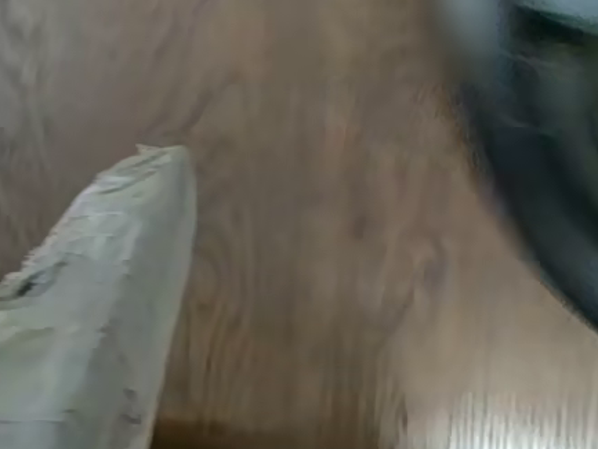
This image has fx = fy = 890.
Prompt: Between the point at (x=431, y=301) and the point at (x=442, y=130), what's the distance, in inches?
Response: 4.1

Prompt: How far away does the point at (x=442, y=130) sit from the point where this was shot, in inches?
Response: 20.4

Prompt: Taking depth into account, what's the distance between the point at (x=310, y=96) and the point at (x=348, y=362), in inches?
Response: 6.6

Prompt: Any idea how far the point at (x=62, y=104) is from the point at (x=276, y=235), in inches?
Response: 5.9

Prompt: Give me the range from the camera to the point at (x=62, y=104). (in inches)
Response: 22.1

Prompt: distance from camera to the point at (x=276, y=235), in inches?
Response: 21.8

Prompt: Please tell me the depth of the point at (x=431, y=301) as seen from the camera. (in inches)
Response: 21.4

